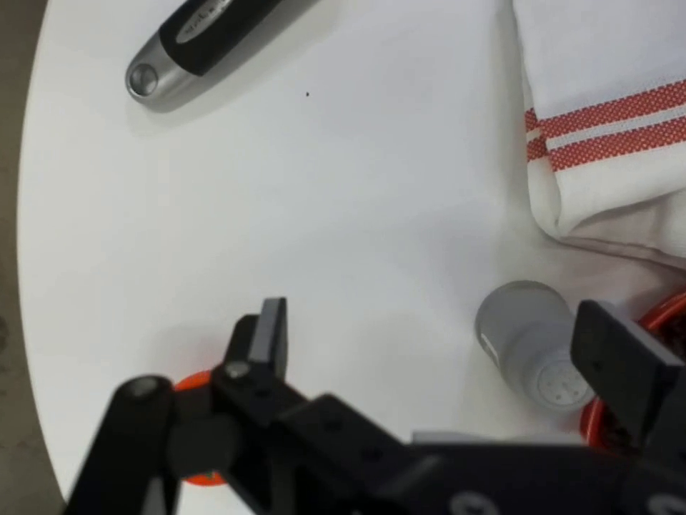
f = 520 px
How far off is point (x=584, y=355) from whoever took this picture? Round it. ~16 centimetres
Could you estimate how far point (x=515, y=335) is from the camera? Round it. ~23 centimetres
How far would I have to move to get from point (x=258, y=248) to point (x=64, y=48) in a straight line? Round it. ~15 centimetres
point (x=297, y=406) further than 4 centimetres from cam Yes
